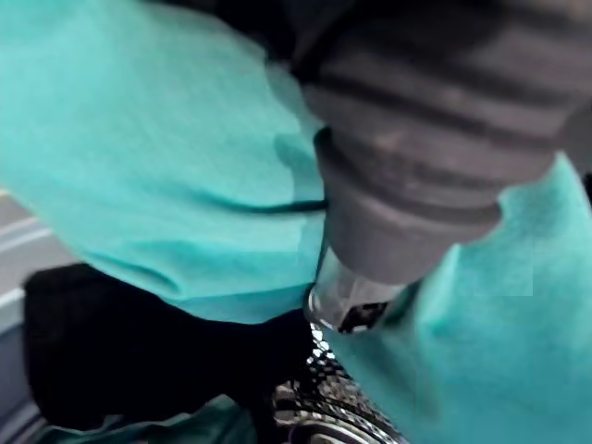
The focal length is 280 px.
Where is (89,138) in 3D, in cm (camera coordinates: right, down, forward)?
(-6.8, -2.9, 8.8)

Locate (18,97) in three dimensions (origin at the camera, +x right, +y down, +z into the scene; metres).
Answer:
(-0.090, -0.042, 0.086)

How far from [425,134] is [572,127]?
0.063 metres

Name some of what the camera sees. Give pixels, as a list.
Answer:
- perforated drum (324,407)
- black cloth (119,342)

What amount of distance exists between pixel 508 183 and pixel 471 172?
0.011 m

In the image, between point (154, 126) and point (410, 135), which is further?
point (154, 126)

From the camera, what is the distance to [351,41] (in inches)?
2.47

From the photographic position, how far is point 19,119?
0.284 ft

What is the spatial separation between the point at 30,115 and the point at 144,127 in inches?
1.48

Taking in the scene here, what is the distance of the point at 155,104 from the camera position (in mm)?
85

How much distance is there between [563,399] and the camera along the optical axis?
8.3 cm

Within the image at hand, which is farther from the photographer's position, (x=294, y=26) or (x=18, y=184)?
(x=18, y=184)

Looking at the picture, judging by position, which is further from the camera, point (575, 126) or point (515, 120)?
point (575, 126)

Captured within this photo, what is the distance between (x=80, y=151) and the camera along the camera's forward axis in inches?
3.53

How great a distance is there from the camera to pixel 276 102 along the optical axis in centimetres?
8.6

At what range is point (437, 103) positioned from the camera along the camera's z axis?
5.9 cm

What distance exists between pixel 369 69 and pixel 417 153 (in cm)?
2.2

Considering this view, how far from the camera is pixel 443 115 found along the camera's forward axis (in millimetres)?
59
